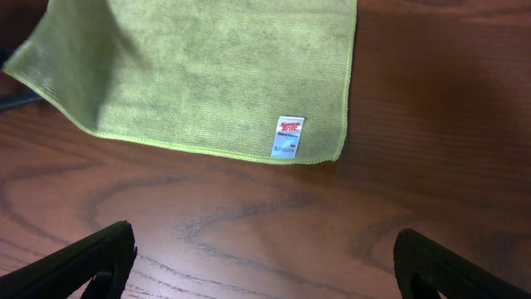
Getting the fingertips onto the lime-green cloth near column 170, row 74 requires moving 8.8 centimetres to the left, 3.0 centimetres up and 18.4 centimetres forward.
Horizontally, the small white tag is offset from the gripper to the right.
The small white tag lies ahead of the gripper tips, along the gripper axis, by 14.5 centimetres.
